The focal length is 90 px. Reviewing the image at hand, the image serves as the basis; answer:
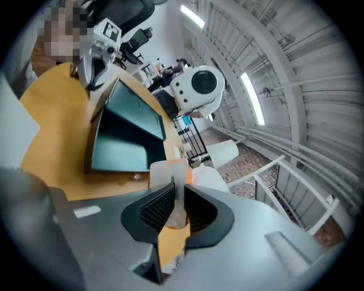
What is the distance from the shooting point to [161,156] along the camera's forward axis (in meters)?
0.301

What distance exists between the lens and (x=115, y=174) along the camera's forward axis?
16.0 centimetres

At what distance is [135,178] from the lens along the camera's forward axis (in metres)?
0.205
